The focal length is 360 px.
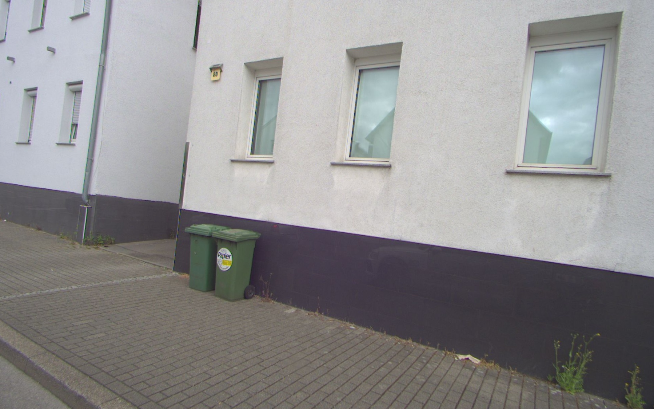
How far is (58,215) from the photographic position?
27.8 ft

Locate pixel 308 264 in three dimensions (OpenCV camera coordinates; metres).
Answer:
(-0.26, 0.78, 4.84)

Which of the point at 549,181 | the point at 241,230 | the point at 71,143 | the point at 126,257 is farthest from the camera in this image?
the point at 71,143

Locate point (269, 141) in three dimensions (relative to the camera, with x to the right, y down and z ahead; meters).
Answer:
(-0.91, -0.95, 5.70)

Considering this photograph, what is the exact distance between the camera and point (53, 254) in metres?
6.62

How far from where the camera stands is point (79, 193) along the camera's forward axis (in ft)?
26.3

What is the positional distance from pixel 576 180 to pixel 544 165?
1.34 ft

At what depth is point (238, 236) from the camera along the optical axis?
4.95m

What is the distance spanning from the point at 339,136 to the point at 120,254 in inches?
210

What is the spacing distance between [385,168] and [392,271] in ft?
3.94

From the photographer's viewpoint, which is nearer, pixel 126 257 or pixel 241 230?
pixel 241 230

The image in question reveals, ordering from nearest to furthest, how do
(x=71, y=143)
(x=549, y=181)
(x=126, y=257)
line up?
(x=549, y=181), (x=126, y=257), (x=71, y=143)

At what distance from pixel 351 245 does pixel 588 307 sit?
248 cm

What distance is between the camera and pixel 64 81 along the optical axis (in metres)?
8.76

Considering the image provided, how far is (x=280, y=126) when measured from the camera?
526cm

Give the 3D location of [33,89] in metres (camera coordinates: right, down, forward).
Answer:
(-7.71, -2.91, 9.53)

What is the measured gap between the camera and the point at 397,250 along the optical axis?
167 inches

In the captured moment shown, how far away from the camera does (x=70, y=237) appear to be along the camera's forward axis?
25.6 feet

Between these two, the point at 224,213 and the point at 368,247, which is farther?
the point at 224,213

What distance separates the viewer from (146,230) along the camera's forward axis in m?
8.80

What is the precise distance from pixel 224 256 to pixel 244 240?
370mm

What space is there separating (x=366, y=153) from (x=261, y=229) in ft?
6.10

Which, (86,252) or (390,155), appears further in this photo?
(86,252)
